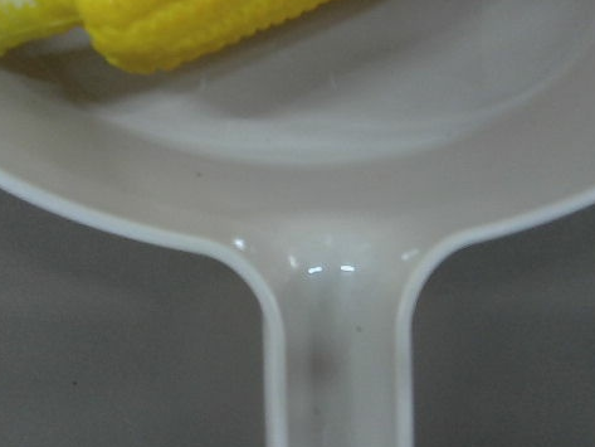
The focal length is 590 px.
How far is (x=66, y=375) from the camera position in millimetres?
188

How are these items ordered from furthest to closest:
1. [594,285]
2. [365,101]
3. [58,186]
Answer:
[594,285]
[365,101]
[58,186]

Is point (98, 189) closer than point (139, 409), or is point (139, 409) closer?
point (98, 189)

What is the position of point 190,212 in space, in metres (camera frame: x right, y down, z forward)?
(-0.027, -0.003, 0.149)

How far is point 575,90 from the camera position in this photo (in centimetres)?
16.8

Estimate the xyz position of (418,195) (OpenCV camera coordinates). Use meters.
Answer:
(0.033, -0.008, 0.161)

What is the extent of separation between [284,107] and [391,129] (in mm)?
34

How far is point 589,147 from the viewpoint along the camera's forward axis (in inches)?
5.82

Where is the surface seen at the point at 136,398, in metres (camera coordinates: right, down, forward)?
(-0.053, 0.058, 0.192)

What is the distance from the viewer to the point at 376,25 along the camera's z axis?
17.4cm

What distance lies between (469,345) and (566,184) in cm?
7.8

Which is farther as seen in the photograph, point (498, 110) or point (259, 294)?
point (498, 110)

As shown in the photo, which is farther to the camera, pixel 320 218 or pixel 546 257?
pixel 546 257

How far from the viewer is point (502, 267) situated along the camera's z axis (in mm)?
196

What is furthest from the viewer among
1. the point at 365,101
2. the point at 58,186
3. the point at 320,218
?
the point at 365,101

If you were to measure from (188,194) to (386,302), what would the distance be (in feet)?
0.196

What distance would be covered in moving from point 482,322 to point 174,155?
116mm

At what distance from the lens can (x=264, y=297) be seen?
14.1 cm

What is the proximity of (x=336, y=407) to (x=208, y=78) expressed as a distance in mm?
97

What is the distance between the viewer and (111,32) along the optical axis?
135 mm

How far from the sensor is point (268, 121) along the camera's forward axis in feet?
0.562

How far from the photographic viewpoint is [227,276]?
0.186 m

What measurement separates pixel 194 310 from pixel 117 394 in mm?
39
